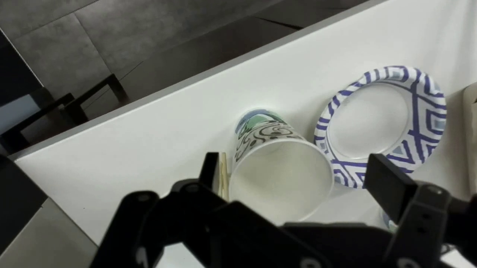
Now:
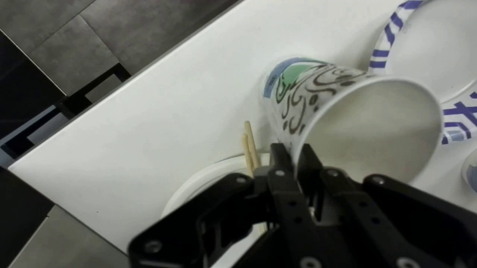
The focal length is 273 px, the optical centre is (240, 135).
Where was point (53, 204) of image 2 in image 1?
[46, 197]
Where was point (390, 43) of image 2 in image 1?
[331, 114]
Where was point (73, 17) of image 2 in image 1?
[66, 14]
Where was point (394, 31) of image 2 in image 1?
[334, 107]
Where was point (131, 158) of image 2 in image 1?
[124, 167]
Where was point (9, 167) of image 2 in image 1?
[16, 160]
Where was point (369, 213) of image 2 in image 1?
on the gripper
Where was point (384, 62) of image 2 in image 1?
[325, 127]
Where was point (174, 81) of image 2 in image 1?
[172, 113]
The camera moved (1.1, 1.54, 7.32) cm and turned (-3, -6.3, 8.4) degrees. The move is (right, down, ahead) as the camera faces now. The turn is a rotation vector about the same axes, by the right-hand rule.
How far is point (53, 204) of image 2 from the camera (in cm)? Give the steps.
Match in image 1: (46, 197)
Lens distortion: small
With the camera's turn undone = (46, 197) rotated by (3, 6.3, -8.4) degrees = (99, 202)
Shift in x = 99 - 53 = 46 px
Pixels from centre = 99 - 240 = -141 px
Depth = (focal length * move right - pixels from centre * move ahead) / shift = (273 * 1.1 - (-141) * 7.32) / 46 = (300.3 - (-1032.12)) / 46 = 1332.42 / 46 = 29.0 cm
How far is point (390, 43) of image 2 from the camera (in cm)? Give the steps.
Match in image 1: (331, 114)
Lens distortion: small
With the camera's turn undone = (331, 114) rotated by (3, 6.3, -8.4) degrees = (361, 82)
Shift in y = 82 - 43 = 39 px
Pixels from centre = 82 - 135 = -53 px
Depth = (focal length * move down - pixels from centre * move ahead) / shift = (273 * 1.54 - (-53) * 7.32) / 39 = (420.42 - (-387.96)) / 39 = 808.38 / 39 = 20.7 cm
